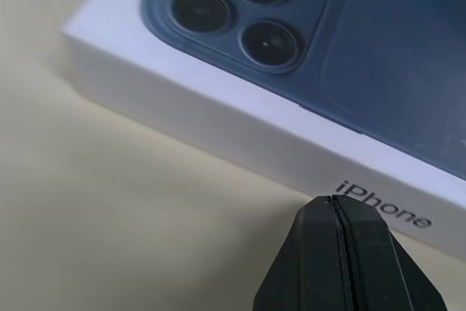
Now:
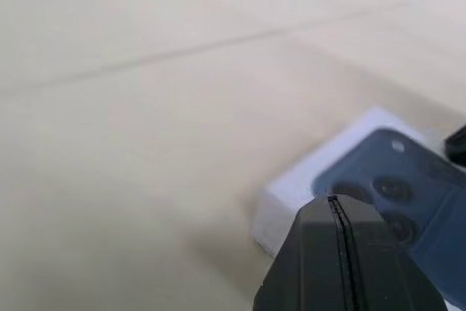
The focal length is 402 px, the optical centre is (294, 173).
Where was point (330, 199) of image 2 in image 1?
on the gripper
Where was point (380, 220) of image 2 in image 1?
on the gripper
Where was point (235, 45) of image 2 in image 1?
out of view
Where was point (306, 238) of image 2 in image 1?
on the gripper
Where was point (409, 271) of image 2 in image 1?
on the gripper
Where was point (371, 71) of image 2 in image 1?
out of view
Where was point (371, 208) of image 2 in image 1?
on the gripper
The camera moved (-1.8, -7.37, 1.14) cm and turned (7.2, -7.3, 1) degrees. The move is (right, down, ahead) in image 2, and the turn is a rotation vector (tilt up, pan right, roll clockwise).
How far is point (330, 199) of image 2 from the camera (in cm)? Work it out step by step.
Match in image 1: it moves with the camera, so can't triangulate
Estimated depth: about 8.9 cm
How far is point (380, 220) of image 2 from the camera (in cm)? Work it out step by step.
Match in image 1: it moves with the camera, so can't triangulate
Estimated depth: about 8.0 cm
